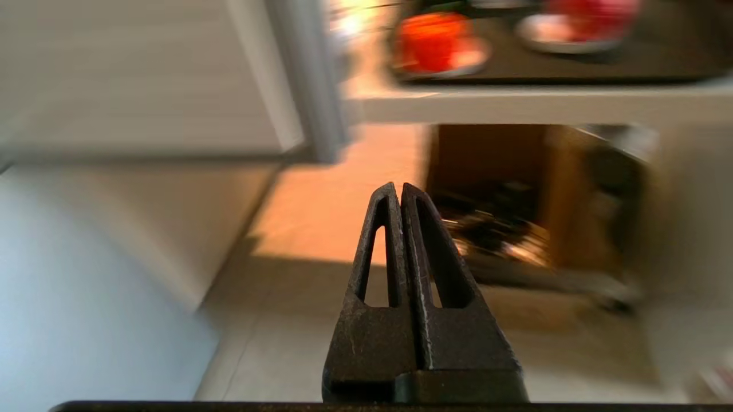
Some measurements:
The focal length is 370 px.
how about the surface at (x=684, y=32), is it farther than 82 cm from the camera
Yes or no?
no
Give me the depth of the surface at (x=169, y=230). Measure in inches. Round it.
40 in
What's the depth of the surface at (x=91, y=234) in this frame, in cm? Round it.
72 cm
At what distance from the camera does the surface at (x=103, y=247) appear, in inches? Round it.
29 in
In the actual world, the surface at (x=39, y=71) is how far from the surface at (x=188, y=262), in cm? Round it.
79 cm
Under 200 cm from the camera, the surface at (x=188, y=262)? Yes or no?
yes
